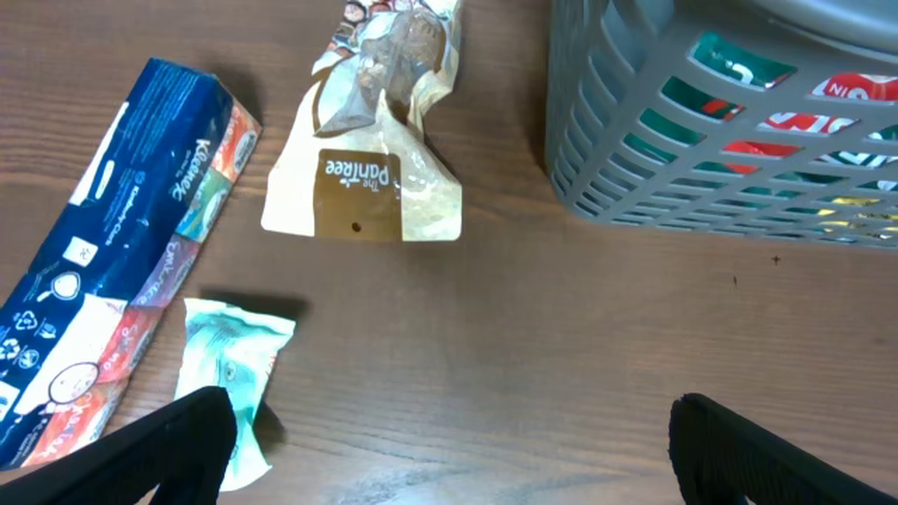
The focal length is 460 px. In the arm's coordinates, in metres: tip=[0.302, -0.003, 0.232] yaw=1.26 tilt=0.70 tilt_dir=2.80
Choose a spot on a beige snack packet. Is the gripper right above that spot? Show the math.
Beige snack packet: at (362, 187)
Spot straight below the gripper: (441, 378)
Offset right in the image ≈ -0.059 m
Offset up in the image ≈ 0.134 m
Image right, in the arm's axes = (cos(yaw), sin(yaw)) = (cos(1.26), sin(1.26)) = (0.306, 0.952)
Image up, in the arm's axes = (-sin(yaw), cos(yaw)) = (-0.952, 0.306)
Move = offset right * image right + offset up * image up = -0.059 * (0.306, 0.952) + 0.134 * (-0.952, 0.306) = (-0.146, -0.015) m
Target = tip + move = (0.302, -0.003) + (-0.146, -0.015) = (0.156, -0.018) m
Length of the move = sqrt((-0.146)^2 + (-0.015)^2) = 0.147 m
Lined up (within 0.02 m)? 0.147 >= 0.02, so no
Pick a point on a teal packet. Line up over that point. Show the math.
Teal packet: at (239, 337)
Spot straight below the gripper: (441, 378)
Offset right in the image ≈ -0.132 m
Offset up in the image ≈ 0.026 m
Image right, in the arm's axes = (cos(yaw), sin(yaw)) = (cos(1.26), sin(1.26)) = (0.306, 0.952)
Image up, in the arm's axes = (-sin(yaw), cos(yaw)) = (-0.952, 0.306)
Move = offset right * image right + offset up * image up = -0.132 * (0.306, 0.952) + 0.026 * (-0.952, 0.306) = (-0.065, -0.118) m
Target = tip + move = (0.302, -0.003) + (-0.065, -0.118) = (0.237, -0.121) m
Length of the move = sqrt((-0.065)^2 + (-0.118)^2) = 0.135 m
Lined up before the move (within 0.02 m)? 0.135 >= 0.02, so no
